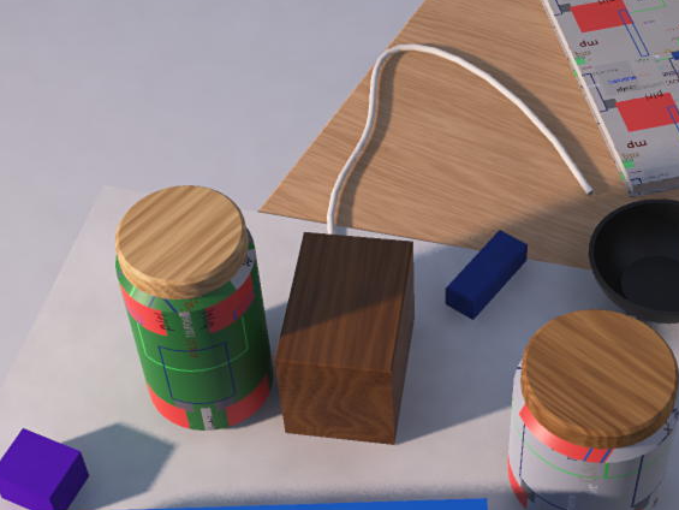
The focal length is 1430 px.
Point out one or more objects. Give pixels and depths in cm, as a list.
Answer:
- block [346, 338]: 75.7 cm

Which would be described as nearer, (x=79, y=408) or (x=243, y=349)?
(x=243, y=349)

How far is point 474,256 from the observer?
88.0 centimetres

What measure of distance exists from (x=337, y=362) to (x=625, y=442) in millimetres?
154

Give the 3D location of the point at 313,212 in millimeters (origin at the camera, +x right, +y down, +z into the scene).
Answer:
(-17, -27, 913)

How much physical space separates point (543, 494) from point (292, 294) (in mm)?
170

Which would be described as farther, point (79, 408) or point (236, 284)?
point (79, 408)

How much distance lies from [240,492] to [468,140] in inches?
11.69

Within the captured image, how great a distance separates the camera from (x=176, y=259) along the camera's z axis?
715 mm

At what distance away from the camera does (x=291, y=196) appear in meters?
0.923

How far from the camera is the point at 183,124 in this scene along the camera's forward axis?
209.9 centimetres

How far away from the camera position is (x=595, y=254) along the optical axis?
2.764 feet

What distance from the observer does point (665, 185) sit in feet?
2.979

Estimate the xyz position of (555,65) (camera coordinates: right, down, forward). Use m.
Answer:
(0.148, -0.130, 0.987)

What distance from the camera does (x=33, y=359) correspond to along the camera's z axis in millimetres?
848

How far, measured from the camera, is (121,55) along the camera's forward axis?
2.202 meters

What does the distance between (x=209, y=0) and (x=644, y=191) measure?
1468 millimetres
